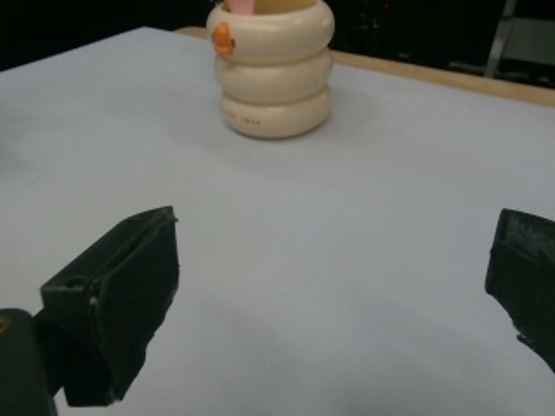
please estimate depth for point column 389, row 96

Approx. 38.3 cm.

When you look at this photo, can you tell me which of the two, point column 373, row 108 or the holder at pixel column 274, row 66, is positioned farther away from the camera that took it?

Point column 373, row 108.

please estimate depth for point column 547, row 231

Approx. 7.2 cm.

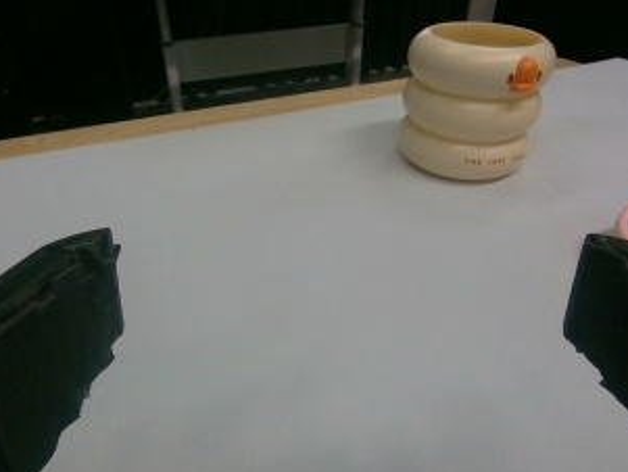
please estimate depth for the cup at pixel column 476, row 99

Approx. 31.5 cm.

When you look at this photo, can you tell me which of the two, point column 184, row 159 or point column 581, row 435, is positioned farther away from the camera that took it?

Point column 184, row 159.

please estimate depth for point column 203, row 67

Approx. 167.3 cm.

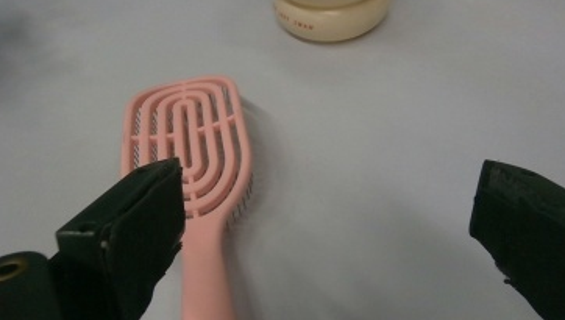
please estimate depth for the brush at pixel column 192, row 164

Approx. 19.4 cm.

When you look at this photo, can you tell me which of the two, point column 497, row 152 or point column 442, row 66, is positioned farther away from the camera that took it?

Point column 442, row 66.

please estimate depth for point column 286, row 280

Approx. 18.1 cm.

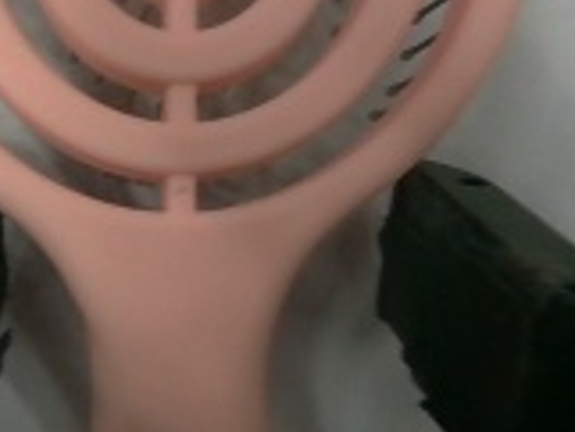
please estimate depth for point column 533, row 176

Approx. 12.0 cm.

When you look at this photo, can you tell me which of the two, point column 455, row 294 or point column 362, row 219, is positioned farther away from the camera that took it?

Point column 362, row 219.

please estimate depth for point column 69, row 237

Approx. 7.1 cm.

